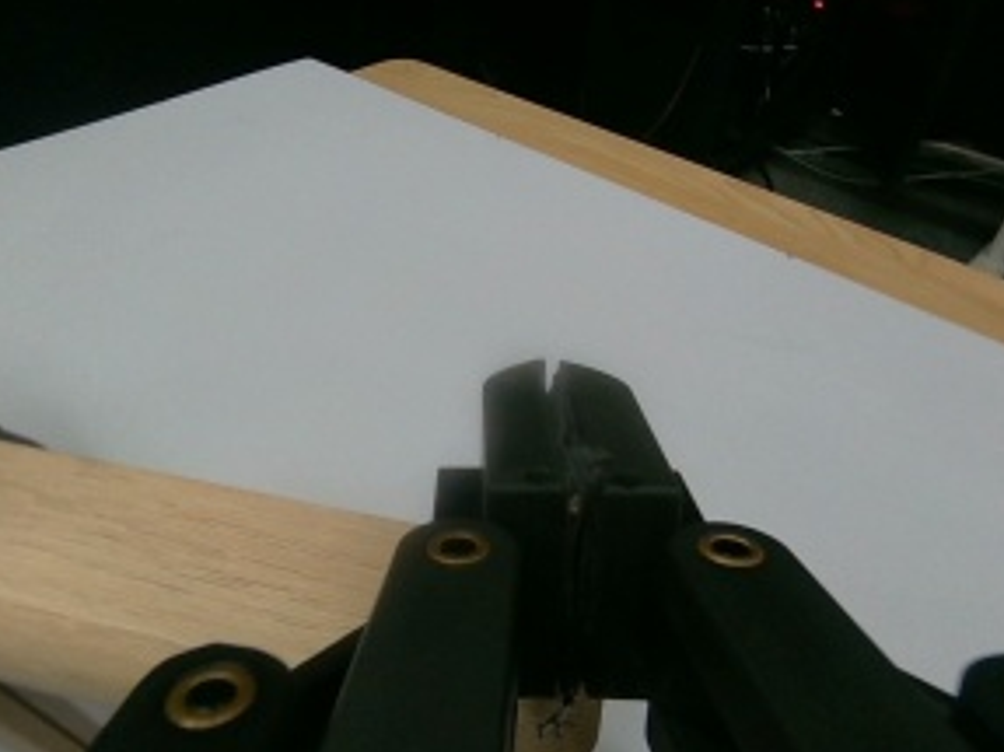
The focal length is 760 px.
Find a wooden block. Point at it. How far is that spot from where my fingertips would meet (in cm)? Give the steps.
Where the fingertips would meet: at (534, 453), depth ≈ 11.2 cm
Wooden block: at (64, 561), depth ≈ 10.9 cm
Ahead = object depth − fingertip depth = 10.9 − 11.2 = -0.3 cm
Right of the fingertips ≈ -6.8 cm
Down from the fingertips ≈ 1.5 cm
Straight-line distance = √(ahead² + right² + down²) = √((-0.3)² + (-6.8)² + 1.5²) = 7.0 cm
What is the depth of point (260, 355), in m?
0.316
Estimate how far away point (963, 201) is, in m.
1.594
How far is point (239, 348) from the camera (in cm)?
32.0
